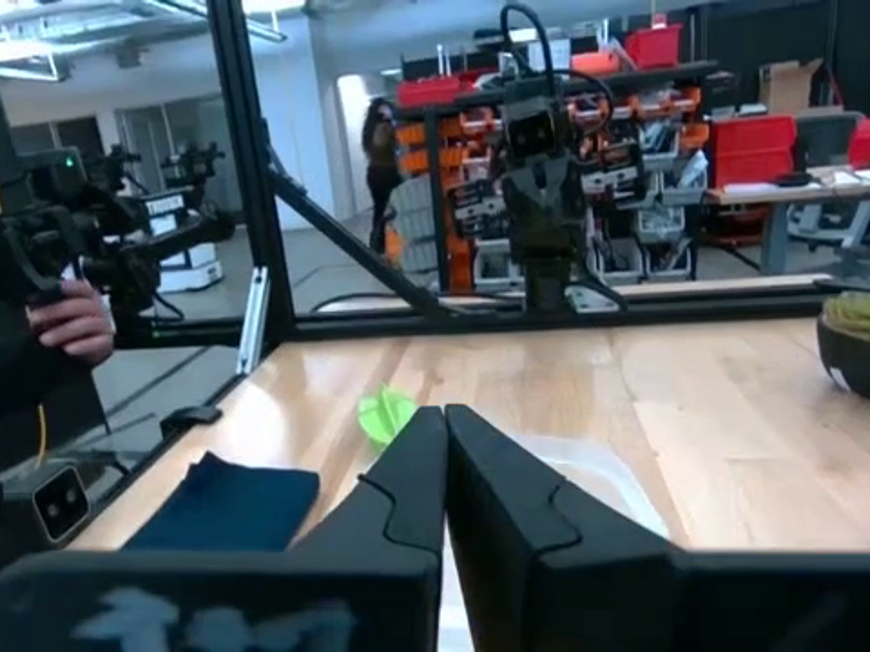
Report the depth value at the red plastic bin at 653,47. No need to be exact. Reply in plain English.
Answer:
2014 mm, roughly.
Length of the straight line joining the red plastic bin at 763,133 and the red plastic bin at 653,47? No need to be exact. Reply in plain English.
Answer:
The distance is about 512 mm.
